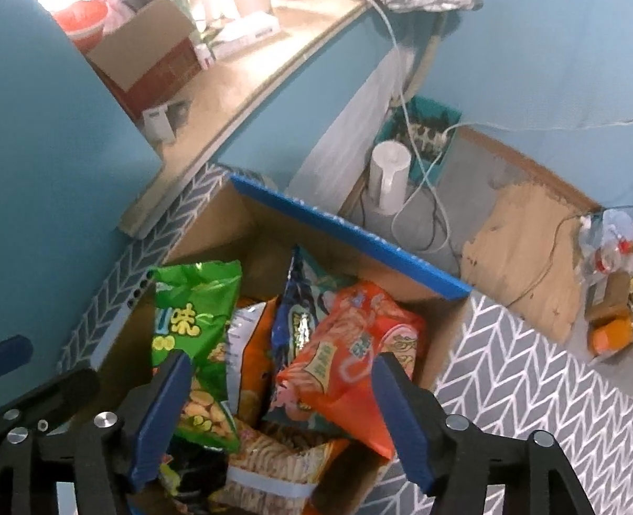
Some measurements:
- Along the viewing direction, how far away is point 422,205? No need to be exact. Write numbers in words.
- one hundred thirteen centimetres
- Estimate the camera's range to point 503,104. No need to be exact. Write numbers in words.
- ninety-seven centimetres
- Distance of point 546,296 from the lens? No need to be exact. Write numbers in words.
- ninety-four centimetres
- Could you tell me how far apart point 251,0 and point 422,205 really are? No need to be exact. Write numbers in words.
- eighty-seven centimetres
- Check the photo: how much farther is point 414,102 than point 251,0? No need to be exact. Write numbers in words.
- sixty-seven centimetres
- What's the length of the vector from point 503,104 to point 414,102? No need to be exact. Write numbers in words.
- thirty-eight centimetres
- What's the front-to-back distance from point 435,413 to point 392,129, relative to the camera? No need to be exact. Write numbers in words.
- one hundred seven centimetres
